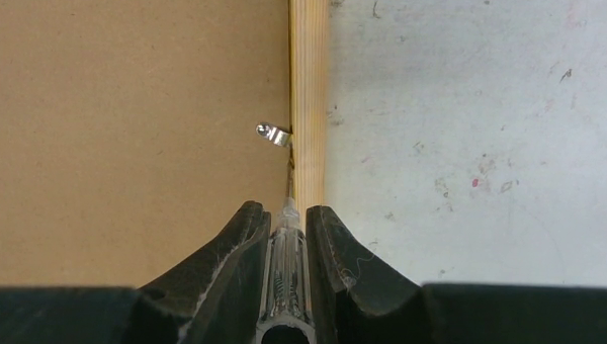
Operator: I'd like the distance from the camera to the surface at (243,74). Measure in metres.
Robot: 0.209 m
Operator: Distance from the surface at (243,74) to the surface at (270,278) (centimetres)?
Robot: 12.3 cm
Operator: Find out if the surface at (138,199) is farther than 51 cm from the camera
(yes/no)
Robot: No
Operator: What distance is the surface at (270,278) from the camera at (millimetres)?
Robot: 114 mm
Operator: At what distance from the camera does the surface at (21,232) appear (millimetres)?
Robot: 231 mm
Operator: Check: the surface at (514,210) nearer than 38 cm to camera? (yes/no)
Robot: Yes
